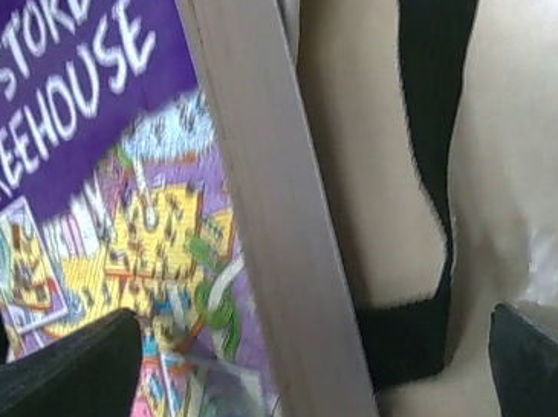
[INFO] line length the surface at x=113, y=271 to the surface at x=55, y=25: 6.6 cm.
[INFO] measured depth of the surface at x=113, y=271: 16.6 cm.
[INFO] estimated depth of the surface at x=107, y=93: 15.4 cm.
